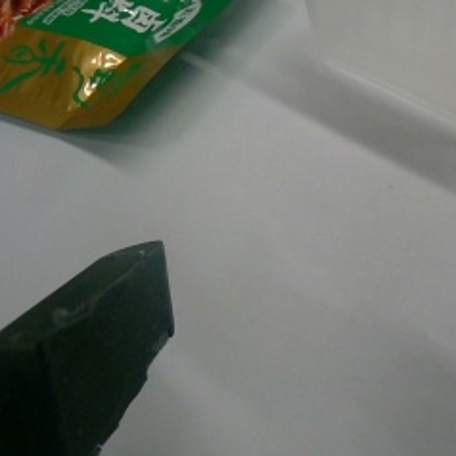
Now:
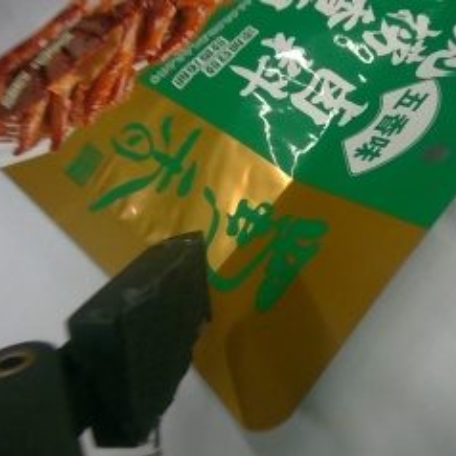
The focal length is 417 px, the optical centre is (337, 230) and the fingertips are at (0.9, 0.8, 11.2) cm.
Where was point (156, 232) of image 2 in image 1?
[43, 95]
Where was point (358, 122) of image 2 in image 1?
[162, 26]
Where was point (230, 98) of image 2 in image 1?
[83, 24]
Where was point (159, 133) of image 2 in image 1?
[38, 47]
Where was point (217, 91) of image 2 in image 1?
[74, 22]
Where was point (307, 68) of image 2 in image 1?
[130, 6]
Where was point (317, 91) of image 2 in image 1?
[137, 16]
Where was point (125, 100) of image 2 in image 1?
[10, 36]
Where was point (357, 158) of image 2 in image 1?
[159, 37]
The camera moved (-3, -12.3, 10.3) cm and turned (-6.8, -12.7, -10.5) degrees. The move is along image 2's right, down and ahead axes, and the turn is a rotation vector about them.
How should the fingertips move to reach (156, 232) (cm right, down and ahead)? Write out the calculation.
Same point in image 1: (43, 95)
Lens distortion: small
Corrected for the turn = (43, 95) rotated by (6.8, 12.7, 10.5) degrees = (184, 16)
Disparity in y = 16 − 232 = -216 px
Pixels from centre = 16 − 230 = -214 px
Depth = (focal length × move down − pixels from centre × move ahead) ÷ disparity = (417 × (-12.3) − (-214) × 10.3) ÷ (-216) = (-5129.1 − (-2204.2)) ÷ (-216) = -2924.9 ÷ (-216) = 13.5 cm
Right of the camera = (x − centre x) × depth ÷ focal length = (156 − 337) × 13.5 ÷ 417 = -5.9 cm
Down from the camera = (y − centre y) × depth ÷ focal length = (232 − 230) × 13.5 ÷ 417 = 0.1 cm
Offset = (right, down, depth) − fingertips = (-5.9, 0.1, 13.5) − (0.9, 0.8, 11.2) = (-6.8, -0.7, 2.3) cm
Between the fingers? no
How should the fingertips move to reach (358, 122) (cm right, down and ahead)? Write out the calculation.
Same point in image 1: (162, 26)
Lens distortion: small
Corrected for the turn = (162, 26) rotated by (6.8, 12.7, 10.5) degrees = (298, -46)
Disparity in y = -46 − 122 = -168 px
Pixels from centre = -46 − 230 = -276 px
Depth = (focal length × move down − pixels from centre × move ahead) ÷ disparity = (417 × (-12.3) − (-276) × 10.3) ÷ (-168) = (-5129.1 − (-2842.8)) ÷ (-168) = -2286.3 ÷ (-168) = 13.6 cm
Right of the camera = (x − centre x) × depth ÷ focal length = (358 − 337) × 13.6 ÷ 417 = 0.7 cm
Down from the camera = (y − centre y) × depth ÷ focal length = (122 − 230) × 13.6 ÷ 417 = -3.5 cm
Offset = (right, down, depth) − fingertips = (0.7, -3.5, 13.6) − (0.9, 0.8, 11.2) = (-0.2, -4.3, 2.4) cm
Between the fingers? no
